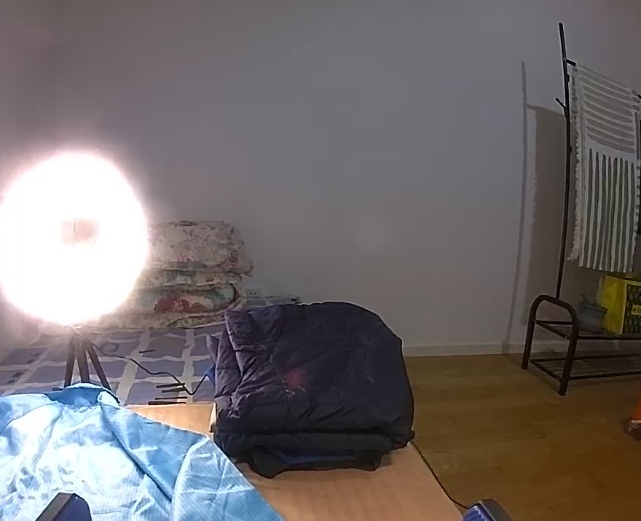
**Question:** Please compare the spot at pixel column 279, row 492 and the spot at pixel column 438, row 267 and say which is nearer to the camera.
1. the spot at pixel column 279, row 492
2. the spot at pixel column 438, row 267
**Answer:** 1

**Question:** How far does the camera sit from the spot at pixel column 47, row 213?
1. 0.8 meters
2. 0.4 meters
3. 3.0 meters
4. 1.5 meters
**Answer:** 1

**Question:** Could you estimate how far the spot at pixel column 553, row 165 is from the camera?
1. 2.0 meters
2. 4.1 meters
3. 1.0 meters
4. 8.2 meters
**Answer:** 1

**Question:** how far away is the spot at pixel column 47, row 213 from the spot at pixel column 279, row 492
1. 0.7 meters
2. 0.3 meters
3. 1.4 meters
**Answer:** 1

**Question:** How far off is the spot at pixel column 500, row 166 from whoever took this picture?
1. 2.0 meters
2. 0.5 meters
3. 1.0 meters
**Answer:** 1

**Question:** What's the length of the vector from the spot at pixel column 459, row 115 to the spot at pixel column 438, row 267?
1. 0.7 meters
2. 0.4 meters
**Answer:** 1

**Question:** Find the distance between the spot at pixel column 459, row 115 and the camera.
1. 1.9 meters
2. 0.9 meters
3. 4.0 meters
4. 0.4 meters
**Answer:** 1

